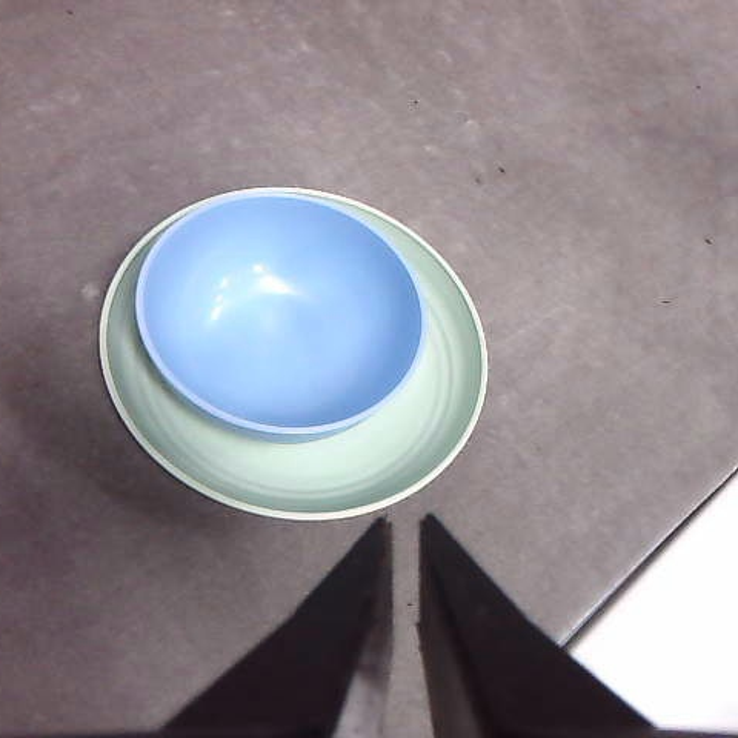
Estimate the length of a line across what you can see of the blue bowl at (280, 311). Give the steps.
Physical size ≈ 13.7 cm
Edges: (151, 250), (406, 378)
Size in the image = √((406 - 151)² + (378 - 250)²) = 285 px
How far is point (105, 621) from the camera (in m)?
0.300
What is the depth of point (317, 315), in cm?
39.7
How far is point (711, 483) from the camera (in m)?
0.421
